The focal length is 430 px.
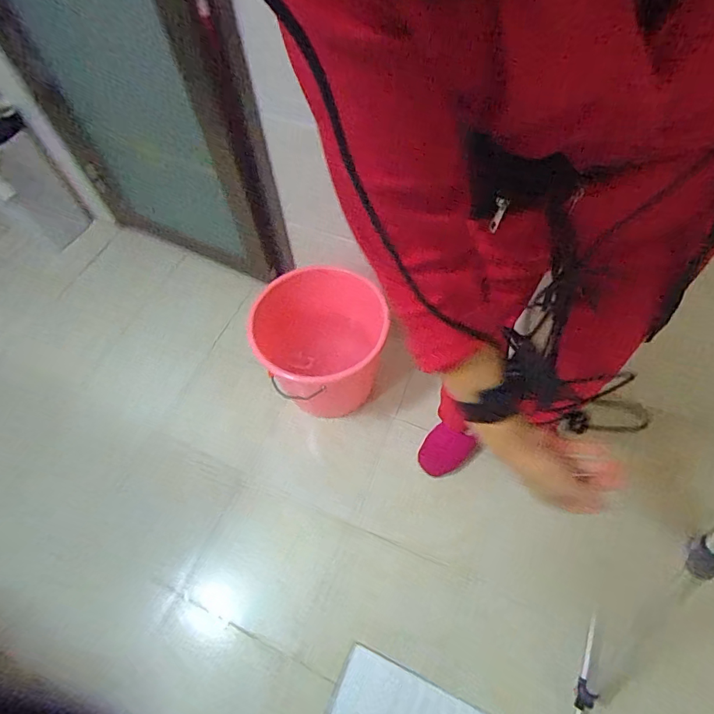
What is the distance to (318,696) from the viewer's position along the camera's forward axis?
85.9cm

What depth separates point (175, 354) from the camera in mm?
1278

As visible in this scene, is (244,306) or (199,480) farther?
(244,306)

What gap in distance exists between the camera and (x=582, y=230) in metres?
0.432

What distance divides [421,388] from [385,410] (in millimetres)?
114

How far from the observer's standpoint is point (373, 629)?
36.37 inches

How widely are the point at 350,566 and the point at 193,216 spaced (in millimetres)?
886

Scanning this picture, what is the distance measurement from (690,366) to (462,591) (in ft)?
2.401

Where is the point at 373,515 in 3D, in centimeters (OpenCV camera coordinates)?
(3.9, 38.2, 104.5)

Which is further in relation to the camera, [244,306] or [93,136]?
[244,306]

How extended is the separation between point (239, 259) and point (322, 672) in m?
0.989

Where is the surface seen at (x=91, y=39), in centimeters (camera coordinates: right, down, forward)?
(-42.1, -50.2, 68.4)

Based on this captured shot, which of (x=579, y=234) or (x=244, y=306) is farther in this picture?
(x=244, y=306)

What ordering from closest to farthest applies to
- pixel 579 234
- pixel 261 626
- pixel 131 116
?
pixel 579 234
pixel 131 116
pixel 261 626

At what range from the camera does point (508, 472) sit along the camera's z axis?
1.022 meters

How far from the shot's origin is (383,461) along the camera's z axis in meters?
1.106

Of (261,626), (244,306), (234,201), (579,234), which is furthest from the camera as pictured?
(244,306)

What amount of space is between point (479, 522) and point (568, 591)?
0.216 meters

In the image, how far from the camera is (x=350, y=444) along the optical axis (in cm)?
113.3

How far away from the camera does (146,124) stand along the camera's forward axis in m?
0.825

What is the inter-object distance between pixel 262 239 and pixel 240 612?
3.028 ft

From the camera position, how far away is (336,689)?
0.872m

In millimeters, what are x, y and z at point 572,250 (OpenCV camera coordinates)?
(221, -109, 443)
